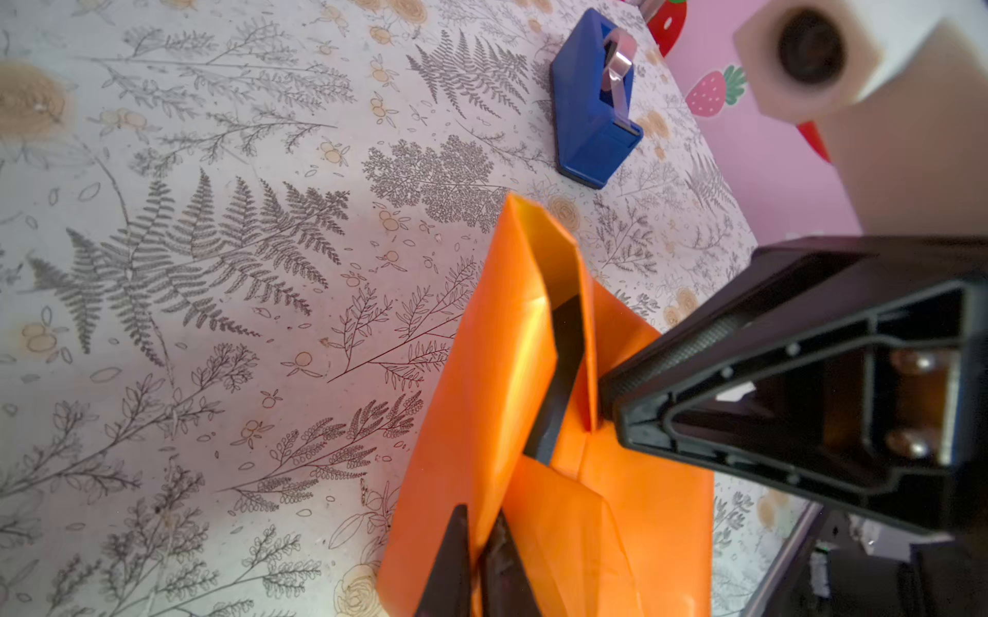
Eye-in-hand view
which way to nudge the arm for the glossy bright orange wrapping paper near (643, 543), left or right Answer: Confirmed: right.
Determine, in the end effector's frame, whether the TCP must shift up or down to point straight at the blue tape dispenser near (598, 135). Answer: It's up.
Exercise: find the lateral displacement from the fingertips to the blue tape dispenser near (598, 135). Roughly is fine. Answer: About 11 cm to the right.
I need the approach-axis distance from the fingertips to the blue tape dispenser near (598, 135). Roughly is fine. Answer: About 29 cm, forward only.
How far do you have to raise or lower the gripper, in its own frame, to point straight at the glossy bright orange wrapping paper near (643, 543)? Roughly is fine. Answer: It's 2 cm down.
